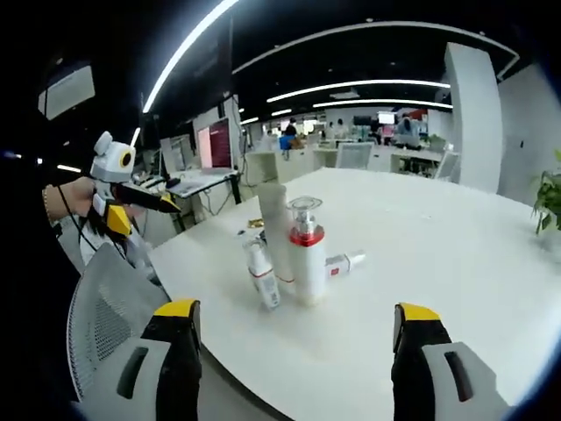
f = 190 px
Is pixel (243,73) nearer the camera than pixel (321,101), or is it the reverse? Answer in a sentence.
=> Pixel (243,73) is closer to the camera.
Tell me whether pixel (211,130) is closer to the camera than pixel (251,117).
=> Yes
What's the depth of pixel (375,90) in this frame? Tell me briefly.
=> 4.22 metres from the camera.
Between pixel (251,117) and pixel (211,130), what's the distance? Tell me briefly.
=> Approximately 5.10 metres.
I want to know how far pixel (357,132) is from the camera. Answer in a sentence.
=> The camera is 4.90 metres from pixel (357,132).
